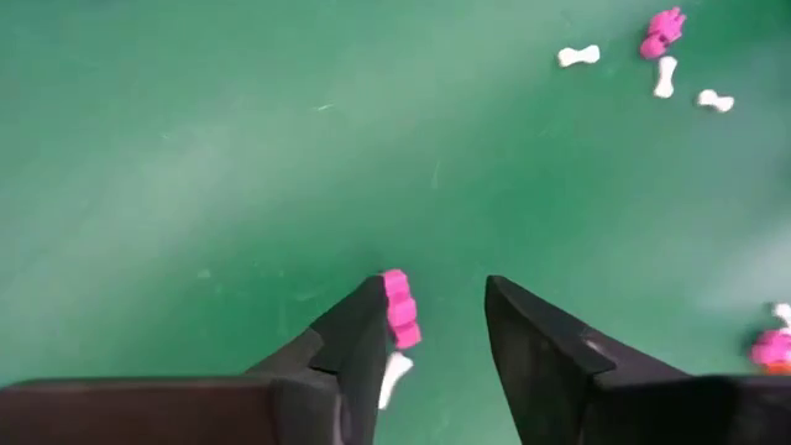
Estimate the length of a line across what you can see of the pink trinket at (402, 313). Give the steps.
Physical size ≈ 3.6 cm
Endpoints: (395, 270), (408, 348)
Apparent size = √((408 - 395)² + (348 - 270)²) = 79 px
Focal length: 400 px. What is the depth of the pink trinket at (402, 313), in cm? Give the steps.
Depth = focal length · physical size / apparent size = 400 · 3.6 / 79 = 18.2 cm
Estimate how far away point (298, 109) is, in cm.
16.8
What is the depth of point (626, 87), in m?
0.25
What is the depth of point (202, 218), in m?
0.15
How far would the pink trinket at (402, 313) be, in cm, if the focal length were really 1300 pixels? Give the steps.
Depth = focal length · physical size / apparent size = 1300 · 3.6 / 79 = 59.2 cm
